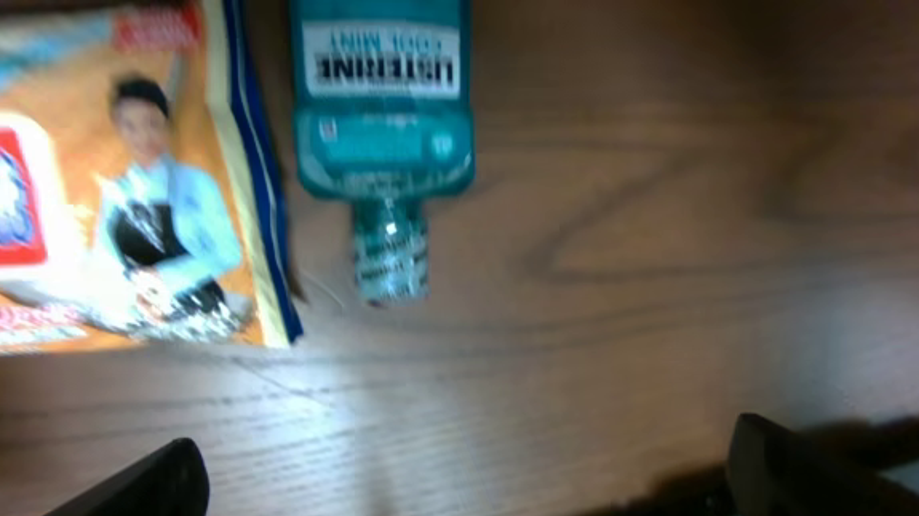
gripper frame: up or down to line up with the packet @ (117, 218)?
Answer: The gripper should go up.
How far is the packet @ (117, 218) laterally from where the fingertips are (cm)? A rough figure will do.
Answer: Roughly 11 centimetres left.
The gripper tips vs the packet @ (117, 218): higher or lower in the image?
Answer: In the image, the gripper tips appear lower than the packet @ (117, 218).
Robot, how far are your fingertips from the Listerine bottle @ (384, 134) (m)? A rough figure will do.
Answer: The Listerine bottle @ (384, 134) is 0.13 metres away.
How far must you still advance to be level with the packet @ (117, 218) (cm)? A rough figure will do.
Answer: Roughly 9 centimetres ahead of the tips.
